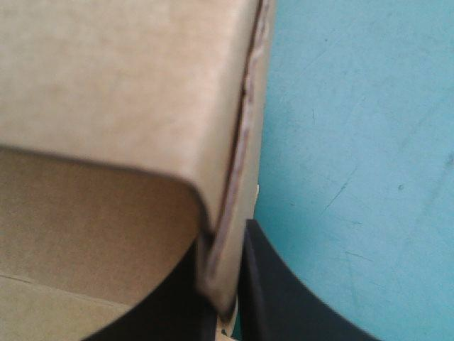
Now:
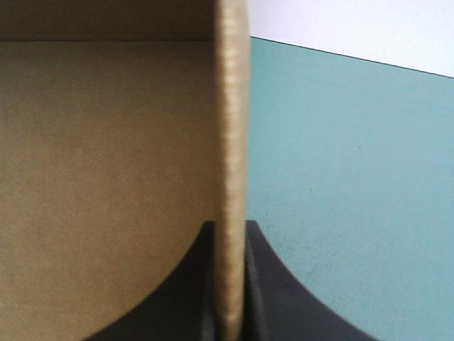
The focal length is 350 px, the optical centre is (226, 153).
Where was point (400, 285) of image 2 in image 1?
out of view
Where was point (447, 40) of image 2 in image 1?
out of view
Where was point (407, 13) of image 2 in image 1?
out of view
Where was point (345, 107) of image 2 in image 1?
out of view
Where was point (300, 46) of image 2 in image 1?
out of view
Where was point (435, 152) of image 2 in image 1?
out of view
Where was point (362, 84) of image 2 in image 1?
out of view
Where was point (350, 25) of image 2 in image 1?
out of view
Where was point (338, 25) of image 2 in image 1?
out of view
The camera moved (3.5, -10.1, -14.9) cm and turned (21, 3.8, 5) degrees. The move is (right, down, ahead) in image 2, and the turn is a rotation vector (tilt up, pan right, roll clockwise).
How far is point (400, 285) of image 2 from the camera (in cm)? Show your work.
Match in image 1: out of view, so can't triangulate
Depth ≈ 38.6 cm
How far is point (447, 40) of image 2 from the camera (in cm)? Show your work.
Match in image 1: out of view, so can't triangulate
Depth ≈ 49.7 cm
